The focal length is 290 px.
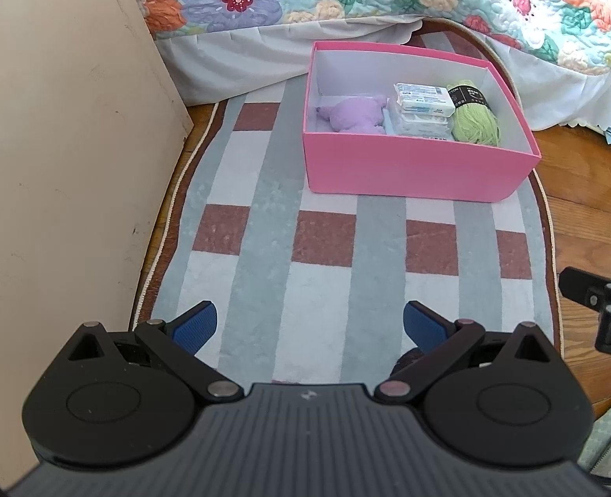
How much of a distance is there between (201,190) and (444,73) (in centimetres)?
41.2

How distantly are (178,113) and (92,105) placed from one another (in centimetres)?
18.8

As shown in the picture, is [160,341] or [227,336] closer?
[160,341]

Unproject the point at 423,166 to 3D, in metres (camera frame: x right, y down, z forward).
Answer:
(0.131, -0.090, 0.297)

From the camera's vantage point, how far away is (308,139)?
0.911 feet

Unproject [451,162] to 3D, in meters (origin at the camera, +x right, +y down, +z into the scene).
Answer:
(0.160, -0.093, 0.281)

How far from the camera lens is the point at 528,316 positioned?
0.286 m

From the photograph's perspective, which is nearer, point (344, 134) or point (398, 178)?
point (344, 134)

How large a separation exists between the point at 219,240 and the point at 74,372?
30.9cm

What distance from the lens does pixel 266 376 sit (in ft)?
0.957

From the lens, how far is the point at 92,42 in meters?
0.183

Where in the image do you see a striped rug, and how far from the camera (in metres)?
(324, 291), 0.323 metres

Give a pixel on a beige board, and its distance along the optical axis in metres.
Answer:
(69, 150), 0.202 metres

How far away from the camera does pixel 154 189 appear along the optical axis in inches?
14.24

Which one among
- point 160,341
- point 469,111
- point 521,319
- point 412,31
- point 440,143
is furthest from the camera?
point 412,31

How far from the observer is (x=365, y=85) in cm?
41.0

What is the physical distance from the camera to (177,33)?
330 millimetres

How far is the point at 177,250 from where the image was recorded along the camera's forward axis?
0.356 metres

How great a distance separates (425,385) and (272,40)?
0.501 metres
